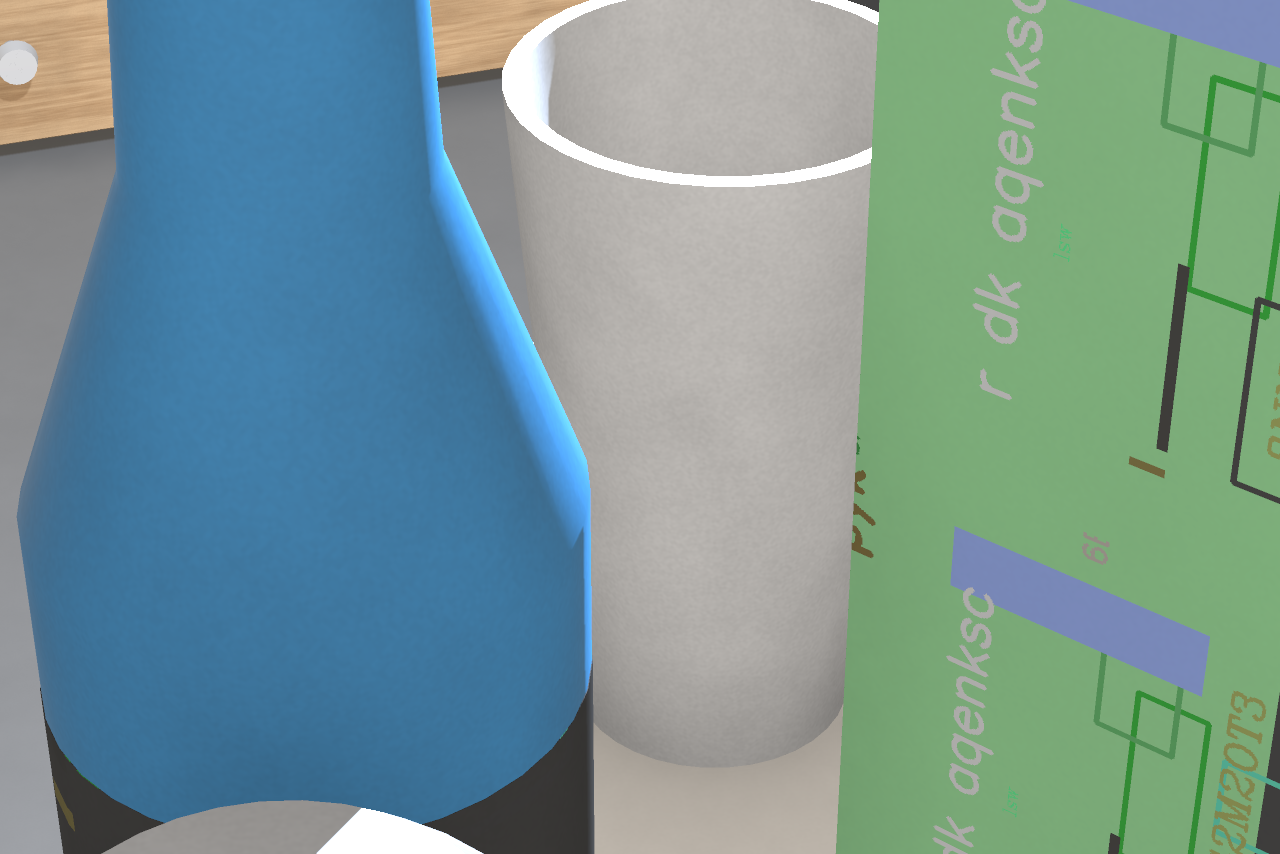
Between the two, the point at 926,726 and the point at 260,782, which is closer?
the point at 260,782

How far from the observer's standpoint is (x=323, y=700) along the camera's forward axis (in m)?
0.294

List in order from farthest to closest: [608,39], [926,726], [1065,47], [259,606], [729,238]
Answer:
[608,39], [729,238], [926,726], [259,606], [1065,47]

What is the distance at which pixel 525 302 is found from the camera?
1.785 meters

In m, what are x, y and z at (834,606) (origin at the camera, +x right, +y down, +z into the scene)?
(0.031, 0.029, 0.479)

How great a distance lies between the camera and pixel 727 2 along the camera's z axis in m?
0.470

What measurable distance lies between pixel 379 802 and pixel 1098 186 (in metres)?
0.095

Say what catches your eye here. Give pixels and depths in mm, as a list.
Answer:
- cup (704, 347): 436 mm

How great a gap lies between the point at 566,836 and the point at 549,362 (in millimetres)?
141

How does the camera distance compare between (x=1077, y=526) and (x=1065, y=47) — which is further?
(x=1077, y=526)

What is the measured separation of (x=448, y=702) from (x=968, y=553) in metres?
0.055

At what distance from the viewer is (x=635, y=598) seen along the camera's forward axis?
0.471 m

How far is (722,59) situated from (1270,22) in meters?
0.225

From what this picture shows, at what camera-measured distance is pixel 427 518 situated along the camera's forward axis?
292mm

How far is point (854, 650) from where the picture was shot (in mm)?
323

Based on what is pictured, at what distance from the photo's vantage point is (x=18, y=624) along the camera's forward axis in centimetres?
152.6

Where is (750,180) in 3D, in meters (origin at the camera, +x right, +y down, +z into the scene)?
(0.015, -0.034, 0.419)

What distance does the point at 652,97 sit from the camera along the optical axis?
47.6cm
